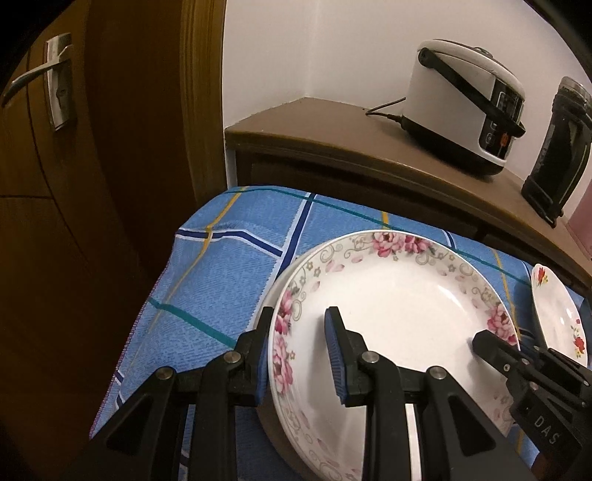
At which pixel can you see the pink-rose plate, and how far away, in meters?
(392, 296), 0.150 meters

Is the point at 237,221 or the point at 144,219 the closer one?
the point at 237,221

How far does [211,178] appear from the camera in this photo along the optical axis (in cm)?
25.3

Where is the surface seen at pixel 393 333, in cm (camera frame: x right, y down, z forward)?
(6.2, 5.1, 13.3)

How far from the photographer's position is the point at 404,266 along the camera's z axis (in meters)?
0.162

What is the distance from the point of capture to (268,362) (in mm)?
85

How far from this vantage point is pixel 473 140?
21.5 centimetres

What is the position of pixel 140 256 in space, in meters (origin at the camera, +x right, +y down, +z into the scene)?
(-0.337, 0.004, 0.403)

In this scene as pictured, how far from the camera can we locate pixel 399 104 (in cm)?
45.4

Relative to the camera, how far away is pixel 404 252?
0.529 feet

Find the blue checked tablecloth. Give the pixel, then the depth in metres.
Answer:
[229,274], 0.155 metres

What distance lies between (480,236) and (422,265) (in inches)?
7.25

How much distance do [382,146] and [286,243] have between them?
19.7 centimetres

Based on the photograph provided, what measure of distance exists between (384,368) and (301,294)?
0.065m

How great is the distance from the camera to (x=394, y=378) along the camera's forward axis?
0.065 m

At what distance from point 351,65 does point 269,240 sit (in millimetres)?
556

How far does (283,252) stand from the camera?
17.2 cm

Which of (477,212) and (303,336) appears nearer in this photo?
(303,336)

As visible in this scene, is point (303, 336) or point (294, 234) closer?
point (303, 336)

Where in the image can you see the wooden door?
(74, 222)
